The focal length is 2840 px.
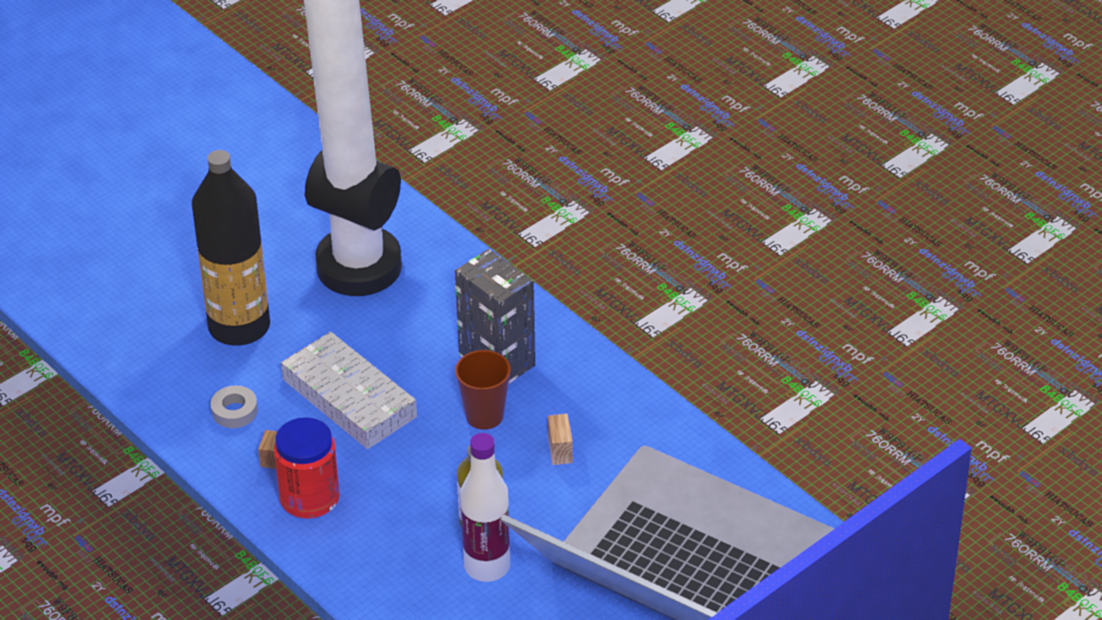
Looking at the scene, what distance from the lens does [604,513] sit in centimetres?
371.9

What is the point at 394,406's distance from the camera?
150.82 inches

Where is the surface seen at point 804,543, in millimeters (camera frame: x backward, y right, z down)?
(-3678, 329, 303)

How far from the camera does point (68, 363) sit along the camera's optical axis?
3946 mm

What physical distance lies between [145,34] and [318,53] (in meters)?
0.80

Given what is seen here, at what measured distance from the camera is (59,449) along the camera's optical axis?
485.8 cm

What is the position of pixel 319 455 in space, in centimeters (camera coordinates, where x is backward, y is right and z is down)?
(-365.9, -29.8, 18.7)

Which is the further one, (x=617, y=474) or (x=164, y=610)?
(x=164, y=610)

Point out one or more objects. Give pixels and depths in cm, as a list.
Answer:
- box (349,390): 385.4 cm
- cup (483,387): 377.8 cm

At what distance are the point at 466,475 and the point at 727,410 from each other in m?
1.33

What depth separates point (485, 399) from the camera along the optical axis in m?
3.79

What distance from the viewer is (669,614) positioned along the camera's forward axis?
3579mm

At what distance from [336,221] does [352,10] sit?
1.257 ft

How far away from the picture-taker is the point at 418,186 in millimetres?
5334

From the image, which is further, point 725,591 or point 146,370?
point 146,370

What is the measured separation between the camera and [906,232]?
17.155 ft

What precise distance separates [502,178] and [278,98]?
1.05 meters

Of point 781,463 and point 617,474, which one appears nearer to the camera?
point 617,474
